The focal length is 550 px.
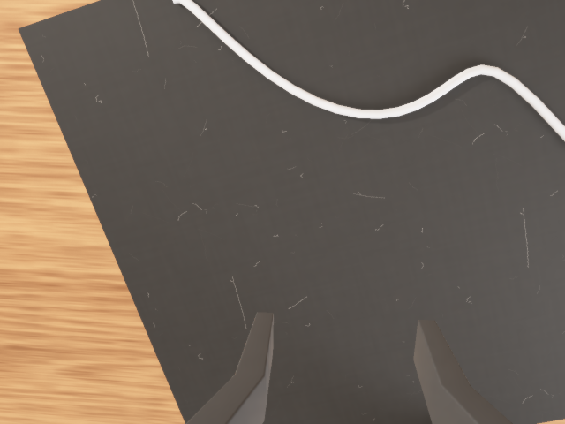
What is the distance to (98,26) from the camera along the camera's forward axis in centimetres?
37.2

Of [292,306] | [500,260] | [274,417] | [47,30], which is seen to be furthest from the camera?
[274,417]

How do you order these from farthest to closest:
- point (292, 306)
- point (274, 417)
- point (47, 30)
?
1. point (274, 417)
2. point (292, 306)
3. point (47, 30)

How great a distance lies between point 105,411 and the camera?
0.48 metres

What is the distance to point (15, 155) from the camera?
1.342 feet

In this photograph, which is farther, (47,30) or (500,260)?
(500,260)

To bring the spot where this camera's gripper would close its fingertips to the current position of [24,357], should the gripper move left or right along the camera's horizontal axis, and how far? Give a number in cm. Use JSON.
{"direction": "left", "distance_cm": 23.5}

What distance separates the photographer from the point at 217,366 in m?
0.46

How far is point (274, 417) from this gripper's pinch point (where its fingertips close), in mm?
364

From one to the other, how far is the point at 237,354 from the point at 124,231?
0.440ft

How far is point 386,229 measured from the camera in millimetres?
402

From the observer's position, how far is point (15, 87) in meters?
0.39

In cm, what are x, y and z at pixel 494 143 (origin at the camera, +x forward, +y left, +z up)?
(37.4, -14.4, 4.6)

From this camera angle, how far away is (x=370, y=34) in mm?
358

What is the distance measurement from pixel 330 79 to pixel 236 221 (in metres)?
0.12

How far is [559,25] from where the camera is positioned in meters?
0.35

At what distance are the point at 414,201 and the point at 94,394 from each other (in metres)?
0.32

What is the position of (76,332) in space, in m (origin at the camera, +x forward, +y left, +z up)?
(0.457, 0.171, -0.100)

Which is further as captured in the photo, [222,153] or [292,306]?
[292,306]

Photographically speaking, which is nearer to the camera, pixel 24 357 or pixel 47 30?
pixel 47 30

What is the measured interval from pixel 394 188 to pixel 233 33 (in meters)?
0.15

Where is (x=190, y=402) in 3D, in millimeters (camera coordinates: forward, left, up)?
(470, 79, -162)

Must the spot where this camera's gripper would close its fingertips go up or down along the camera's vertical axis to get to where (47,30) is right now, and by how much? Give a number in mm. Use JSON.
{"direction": "up", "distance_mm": 154}

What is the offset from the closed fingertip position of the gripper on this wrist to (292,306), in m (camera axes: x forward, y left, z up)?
(0.297, 0.007, -0.044)

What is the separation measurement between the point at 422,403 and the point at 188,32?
0.34 m

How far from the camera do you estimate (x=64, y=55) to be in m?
0.38

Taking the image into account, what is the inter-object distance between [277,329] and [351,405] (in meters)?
0.09
